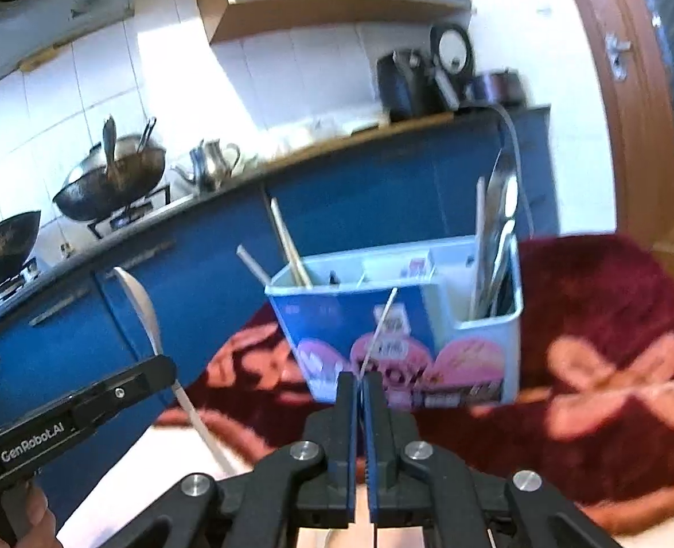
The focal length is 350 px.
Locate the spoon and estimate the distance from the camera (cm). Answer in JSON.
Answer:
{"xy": [143, 313], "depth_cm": 17.3}

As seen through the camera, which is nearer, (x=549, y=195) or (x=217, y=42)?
(x=217, y=42)

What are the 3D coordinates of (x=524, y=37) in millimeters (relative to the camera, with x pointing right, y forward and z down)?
(767, 1079, -1016)

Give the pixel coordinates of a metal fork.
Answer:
(385, 311)

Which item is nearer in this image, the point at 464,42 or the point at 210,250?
the point at 210,250

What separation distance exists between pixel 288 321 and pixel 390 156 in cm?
67.8

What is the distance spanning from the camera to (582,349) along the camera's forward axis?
0.822 feet

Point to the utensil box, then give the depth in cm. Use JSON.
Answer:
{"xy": [510, 341], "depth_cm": 21.6}

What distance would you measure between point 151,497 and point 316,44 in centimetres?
146.2

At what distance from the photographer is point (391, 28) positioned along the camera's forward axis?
1319mm

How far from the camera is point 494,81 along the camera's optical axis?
3.674 feet

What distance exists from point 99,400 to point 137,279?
0.540 meters

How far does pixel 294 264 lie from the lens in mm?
317

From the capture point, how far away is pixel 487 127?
101.4 centimetres

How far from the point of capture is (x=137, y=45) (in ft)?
2.849

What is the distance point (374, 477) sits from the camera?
7.0 centimetres

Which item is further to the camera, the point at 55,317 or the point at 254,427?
the point at 55,317

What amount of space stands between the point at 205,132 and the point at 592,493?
125.8cm

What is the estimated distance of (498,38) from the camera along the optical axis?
46.58 inches

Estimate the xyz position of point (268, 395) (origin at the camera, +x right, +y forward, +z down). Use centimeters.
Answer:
(-7.0, 33.2, 12.0)
